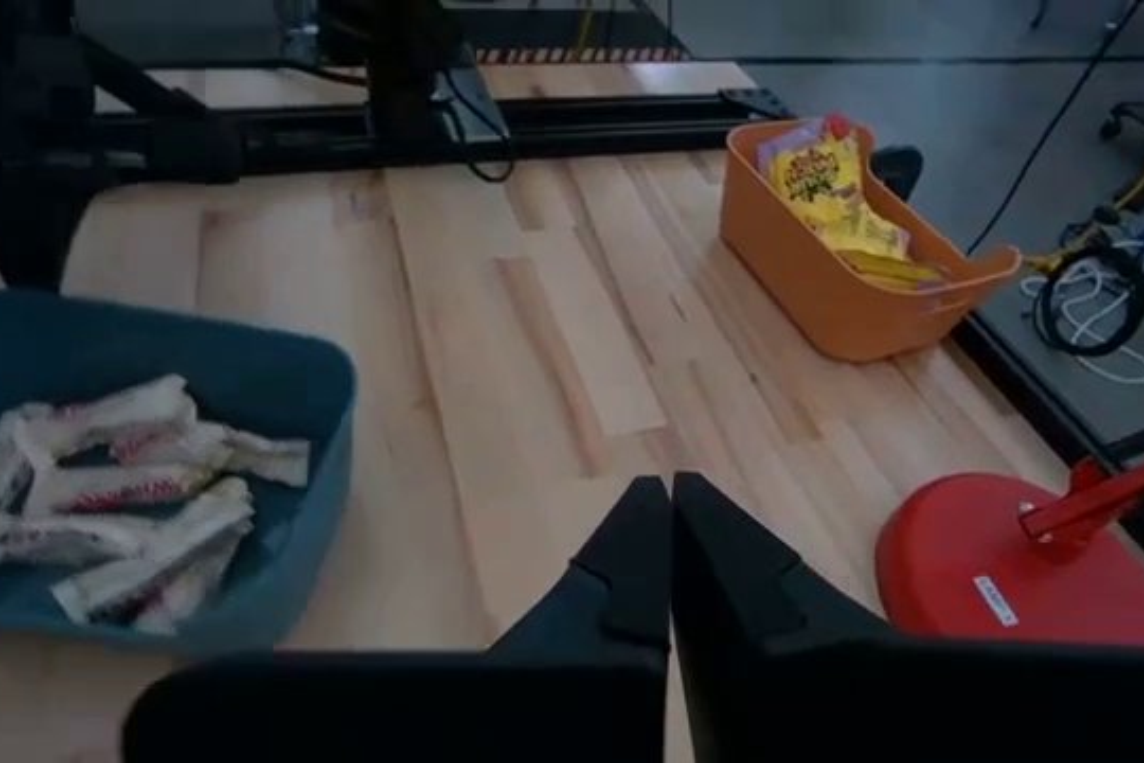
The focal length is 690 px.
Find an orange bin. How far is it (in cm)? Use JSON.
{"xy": [867, 321], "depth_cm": 44.7}
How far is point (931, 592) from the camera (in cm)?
34.6
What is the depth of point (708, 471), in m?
0.410
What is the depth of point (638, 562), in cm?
7.4
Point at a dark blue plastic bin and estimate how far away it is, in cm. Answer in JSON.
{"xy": [11, 348], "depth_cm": 33.6}
